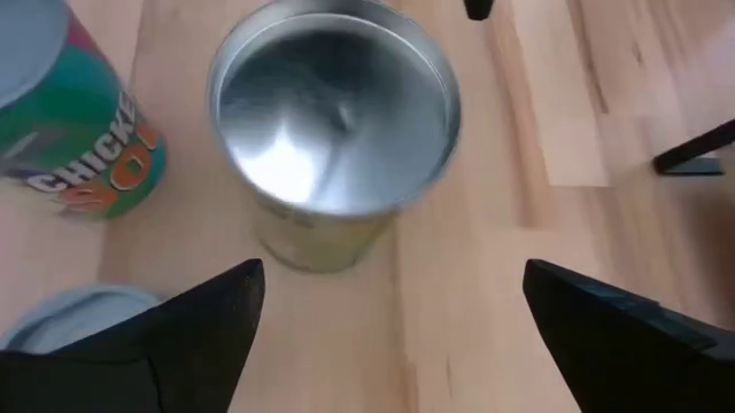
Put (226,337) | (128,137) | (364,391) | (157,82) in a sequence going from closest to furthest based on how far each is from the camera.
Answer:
(226,337) → (128,137) → (364,391) → (157,82)

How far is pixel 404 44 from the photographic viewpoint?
10.9cm

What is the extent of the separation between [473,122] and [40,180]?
20.2cm

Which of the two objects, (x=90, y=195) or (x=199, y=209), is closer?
(x=90, y=195)

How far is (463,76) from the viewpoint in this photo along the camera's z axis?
8.93 inches

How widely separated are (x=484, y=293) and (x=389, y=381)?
6.4 cm

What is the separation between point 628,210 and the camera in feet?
0.714

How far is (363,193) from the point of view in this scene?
0.314 feet

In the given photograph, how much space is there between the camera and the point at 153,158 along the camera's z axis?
169mm

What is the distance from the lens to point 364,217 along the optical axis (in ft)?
0.310

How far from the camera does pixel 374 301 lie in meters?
0.178

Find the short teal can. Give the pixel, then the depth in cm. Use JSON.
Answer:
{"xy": [69, 316], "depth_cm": 13.0}

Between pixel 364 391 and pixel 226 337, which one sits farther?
pixel 364 391

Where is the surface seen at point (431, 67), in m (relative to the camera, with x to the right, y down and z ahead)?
(0.019, -0.041, 0.108)

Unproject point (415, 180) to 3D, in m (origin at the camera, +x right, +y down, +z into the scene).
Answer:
(0.013, -0.007, 0.099)

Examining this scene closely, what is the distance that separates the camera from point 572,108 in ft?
0.766

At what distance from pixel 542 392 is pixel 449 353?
50 mm

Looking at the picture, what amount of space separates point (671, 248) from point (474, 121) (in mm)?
137
